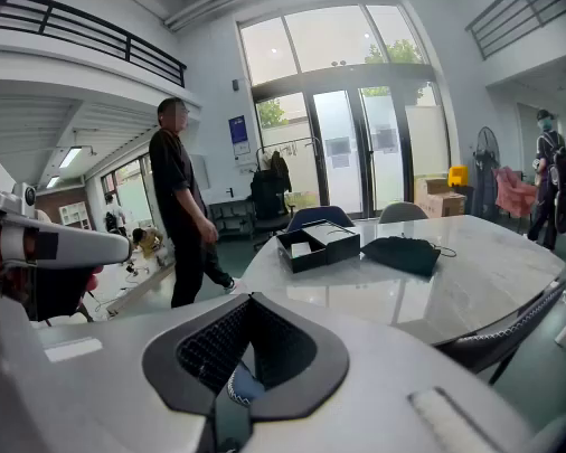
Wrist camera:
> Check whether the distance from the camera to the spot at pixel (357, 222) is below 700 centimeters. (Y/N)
Y.
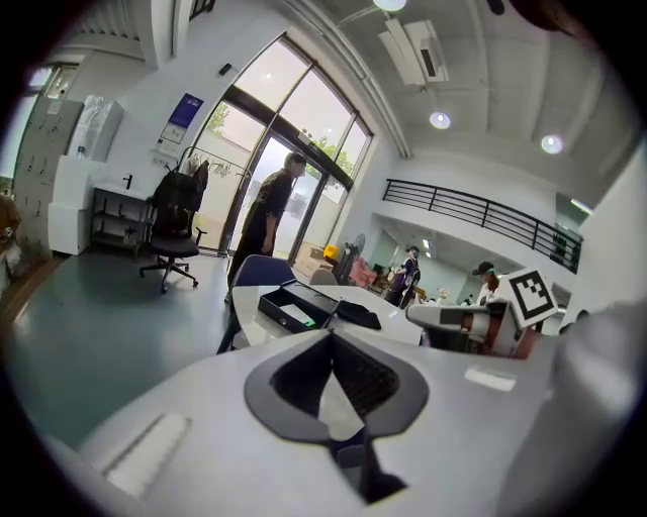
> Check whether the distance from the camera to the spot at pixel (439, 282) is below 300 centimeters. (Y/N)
N.
